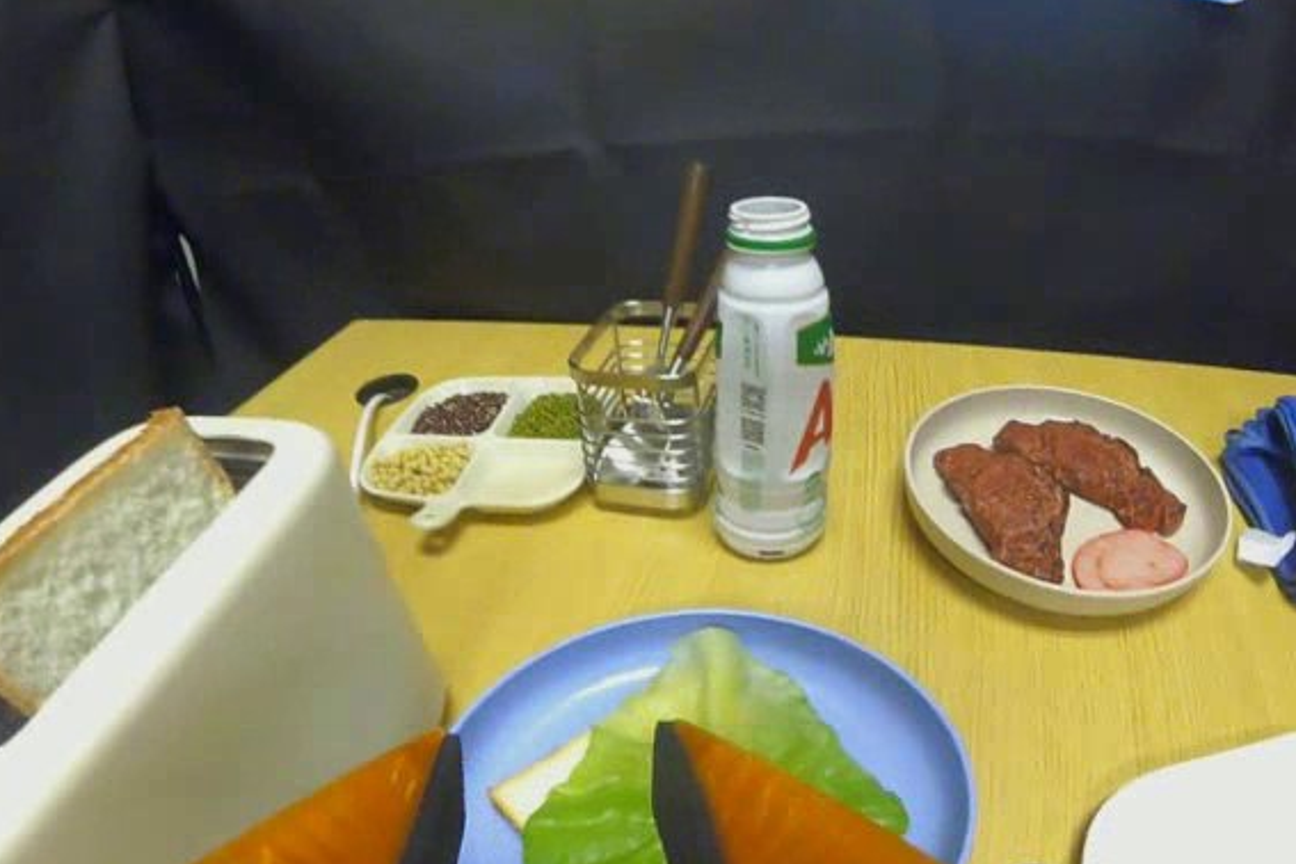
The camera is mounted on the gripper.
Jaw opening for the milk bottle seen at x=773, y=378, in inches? Approximately 2.2 inches.
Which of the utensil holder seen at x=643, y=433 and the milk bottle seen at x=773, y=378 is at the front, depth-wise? The milk bottle.
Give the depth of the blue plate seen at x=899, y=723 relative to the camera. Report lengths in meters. Approximately 0.263 meters.
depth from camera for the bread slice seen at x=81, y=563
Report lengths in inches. Approximately 7.3 inches.
